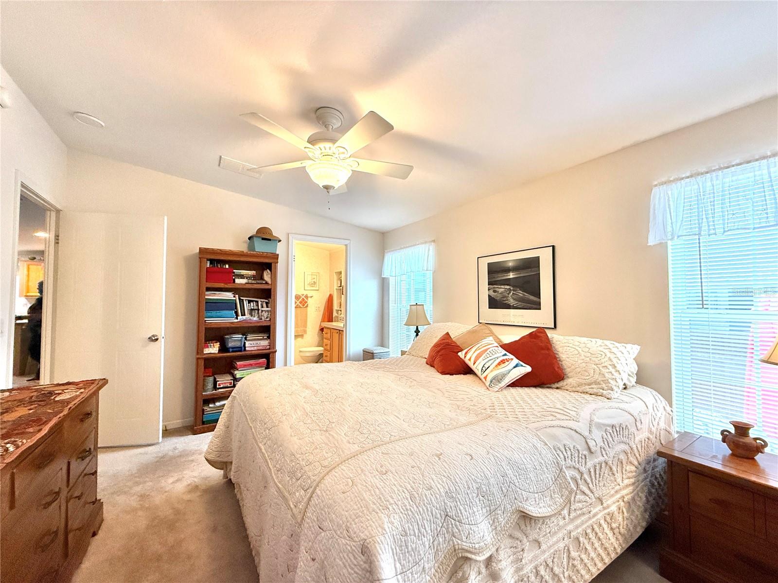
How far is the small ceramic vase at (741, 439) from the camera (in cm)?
146.4
